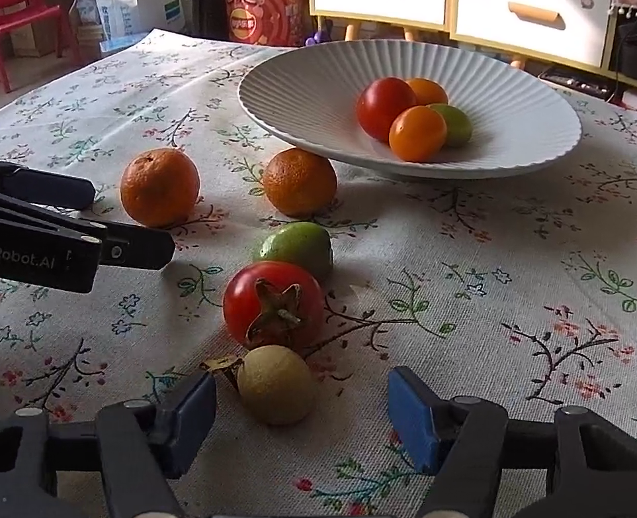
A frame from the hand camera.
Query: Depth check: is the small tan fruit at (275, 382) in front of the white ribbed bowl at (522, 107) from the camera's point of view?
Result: yes
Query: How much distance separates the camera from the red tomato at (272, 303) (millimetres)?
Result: about 160 mm
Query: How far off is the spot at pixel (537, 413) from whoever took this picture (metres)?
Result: about 0.151 m
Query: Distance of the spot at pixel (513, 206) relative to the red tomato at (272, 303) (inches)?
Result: about 6.1 in
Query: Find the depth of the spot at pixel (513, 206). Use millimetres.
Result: about 248 mm
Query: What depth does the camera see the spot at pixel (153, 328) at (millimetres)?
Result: about 192 mm
